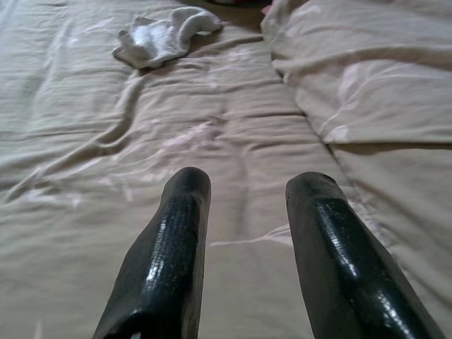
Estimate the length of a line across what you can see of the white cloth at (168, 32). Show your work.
True size: about 21.8 cm
Edges: (114, 57), (213, 13)
Apparent size = sqrt((213 - 114)^2 + (57 - 13)^2) = 108 px
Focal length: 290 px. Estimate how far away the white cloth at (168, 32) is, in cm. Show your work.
Depth = focal length * true size / apparent size = 290 * 21.8 / 108 = 58.5 cm
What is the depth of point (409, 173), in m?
0.248
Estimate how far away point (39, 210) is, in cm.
31.1
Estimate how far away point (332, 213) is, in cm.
7.0
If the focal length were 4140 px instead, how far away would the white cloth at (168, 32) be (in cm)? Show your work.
Depth = focal length * true size / apparent size = 4140 * 21.8 / 108 = 835.7 cm
